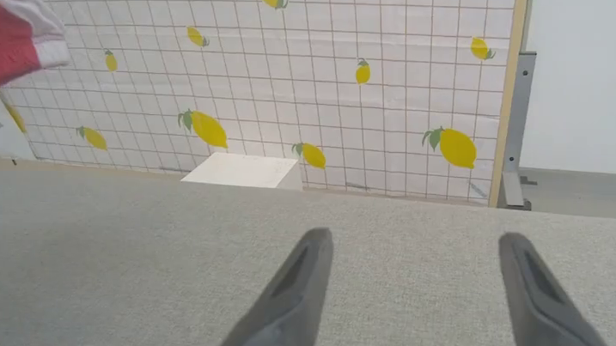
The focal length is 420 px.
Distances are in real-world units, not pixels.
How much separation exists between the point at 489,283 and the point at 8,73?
0.336m

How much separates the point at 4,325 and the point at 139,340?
4.21 inches

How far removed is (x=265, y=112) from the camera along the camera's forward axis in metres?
1.019

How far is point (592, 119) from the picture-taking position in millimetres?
909

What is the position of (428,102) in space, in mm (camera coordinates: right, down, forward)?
(250, -147, 863)

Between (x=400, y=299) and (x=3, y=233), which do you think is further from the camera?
(x=3, y=233)

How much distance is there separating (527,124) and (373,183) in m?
0.409

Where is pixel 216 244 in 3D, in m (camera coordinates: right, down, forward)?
(-0.078, 0.065, 0.402)

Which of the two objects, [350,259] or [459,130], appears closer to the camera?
[350,259]

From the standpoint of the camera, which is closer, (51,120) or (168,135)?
(168,135)

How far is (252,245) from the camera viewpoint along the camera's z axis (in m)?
0.394

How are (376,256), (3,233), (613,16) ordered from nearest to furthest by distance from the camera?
(376,256)
(3,233)
(613,16)

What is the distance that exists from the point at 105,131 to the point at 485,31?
967 mm

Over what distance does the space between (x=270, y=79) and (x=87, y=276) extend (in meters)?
0.664

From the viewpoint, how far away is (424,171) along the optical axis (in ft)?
3.079

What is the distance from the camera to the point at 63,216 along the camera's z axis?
1.576 feet

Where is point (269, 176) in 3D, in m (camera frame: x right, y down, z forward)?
(-0.079, 0.009, 0.985)

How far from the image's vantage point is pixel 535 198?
0.993 metres

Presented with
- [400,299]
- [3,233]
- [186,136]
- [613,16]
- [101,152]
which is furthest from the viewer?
[101,152]

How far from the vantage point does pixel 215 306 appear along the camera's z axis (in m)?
0.330

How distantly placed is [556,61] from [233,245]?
2.803 feet

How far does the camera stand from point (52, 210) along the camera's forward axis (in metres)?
0.498

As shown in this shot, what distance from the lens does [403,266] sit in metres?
0.342
